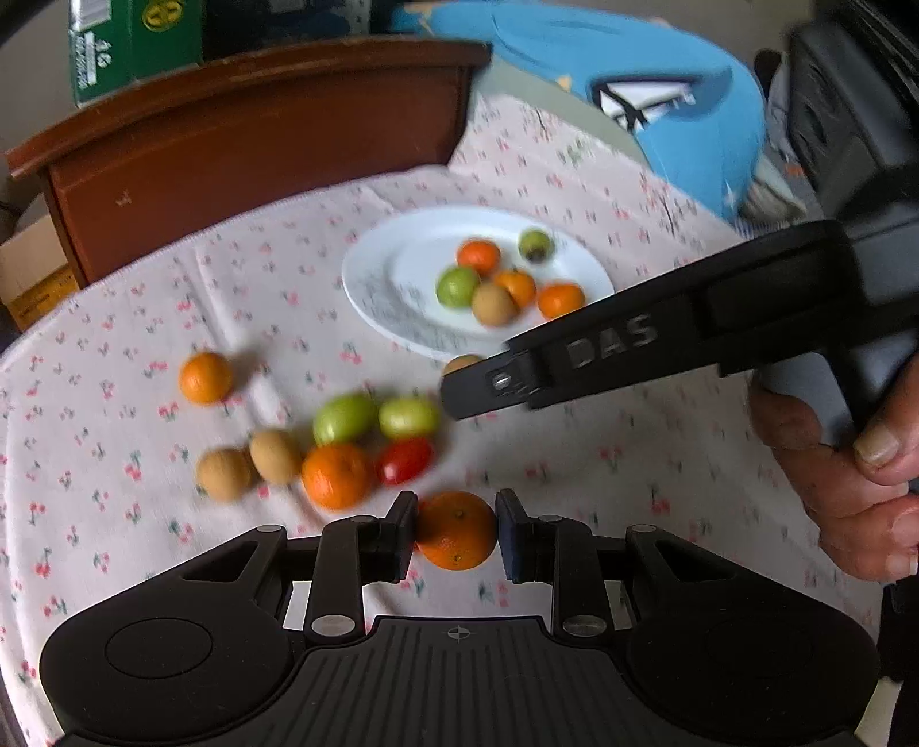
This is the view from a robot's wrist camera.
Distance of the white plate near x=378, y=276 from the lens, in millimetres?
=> 301
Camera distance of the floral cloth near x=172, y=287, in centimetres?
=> 28.8
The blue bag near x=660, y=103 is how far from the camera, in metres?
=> 0.270
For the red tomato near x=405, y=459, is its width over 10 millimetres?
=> yes
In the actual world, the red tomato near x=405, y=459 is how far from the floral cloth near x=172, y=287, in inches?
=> 10.3
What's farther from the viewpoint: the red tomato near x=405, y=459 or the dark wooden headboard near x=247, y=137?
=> dark wooden headboard
